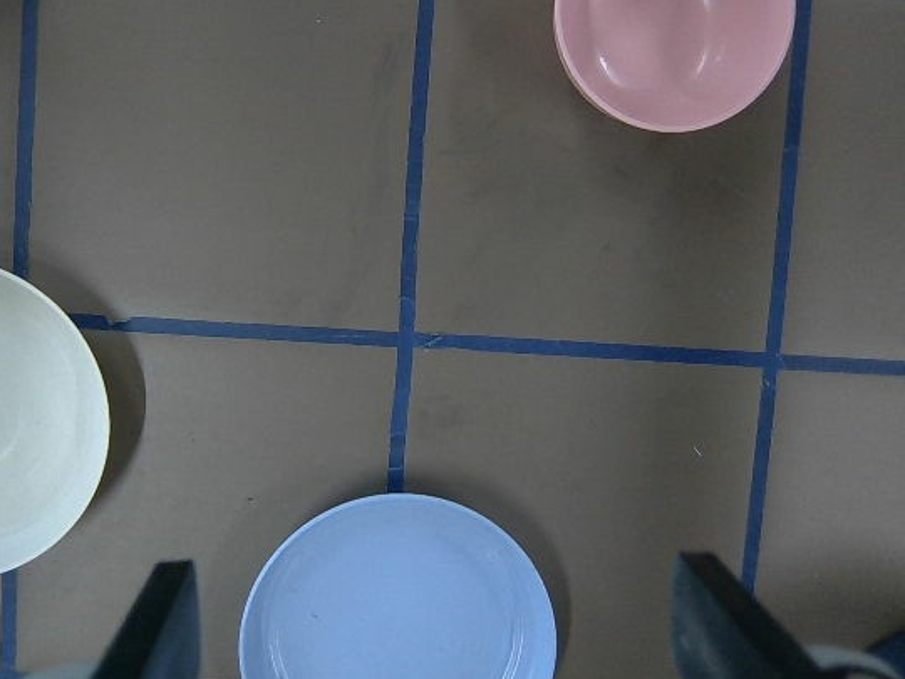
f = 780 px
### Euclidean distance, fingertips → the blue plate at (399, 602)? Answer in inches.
My estimate: 14.9 inches.

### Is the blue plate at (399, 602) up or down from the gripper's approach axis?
The gripper should go down.

